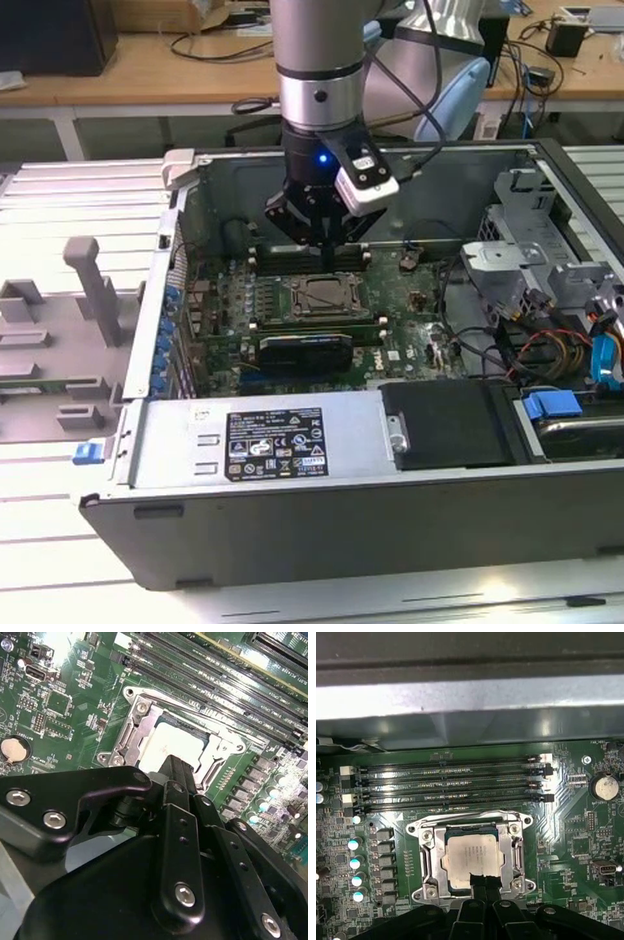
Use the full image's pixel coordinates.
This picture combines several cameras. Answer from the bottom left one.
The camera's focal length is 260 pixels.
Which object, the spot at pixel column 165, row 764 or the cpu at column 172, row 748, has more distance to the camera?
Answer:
The cpu at column 172, row 748
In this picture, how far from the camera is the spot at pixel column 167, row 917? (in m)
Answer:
0.060 meters
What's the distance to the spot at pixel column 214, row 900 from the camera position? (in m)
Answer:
0.077 meters
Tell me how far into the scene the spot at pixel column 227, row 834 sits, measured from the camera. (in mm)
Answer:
102 millimeters
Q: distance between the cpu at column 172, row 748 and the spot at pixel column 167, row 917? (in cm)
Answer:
14.8 centimeters
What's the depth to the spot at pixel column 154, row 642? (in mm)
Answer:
167 millimeters
